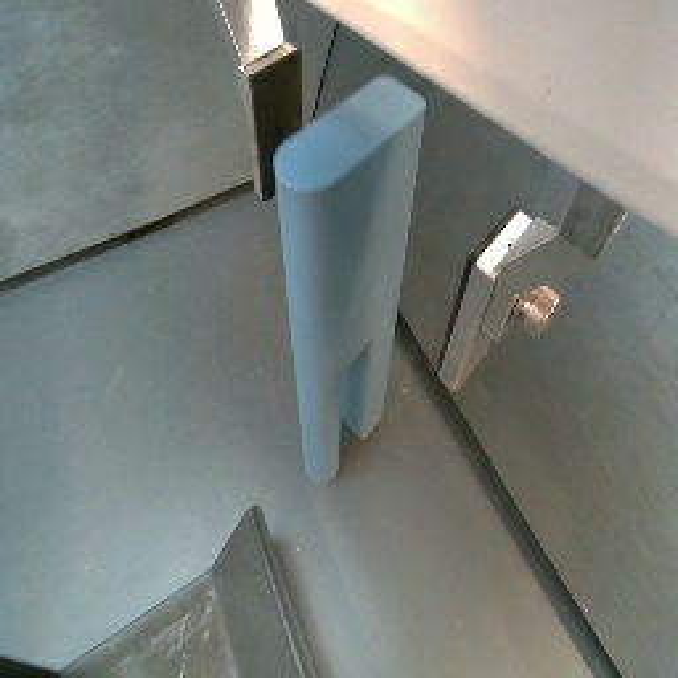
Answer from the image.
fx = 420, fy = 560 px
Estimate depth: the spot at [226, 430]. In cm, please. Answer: Approximately 24.5cm.
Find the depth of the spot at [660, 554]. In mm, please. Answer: Estimated at 176mm.
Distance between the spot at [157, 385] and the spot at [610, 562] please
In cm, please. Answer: Around 25.2cm.
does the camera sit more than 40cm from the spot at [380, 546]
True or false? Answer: False.
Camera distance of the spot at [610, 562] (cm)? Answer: 18.6cm from the camera.
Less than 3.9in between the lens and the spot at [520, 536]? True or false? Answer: False.
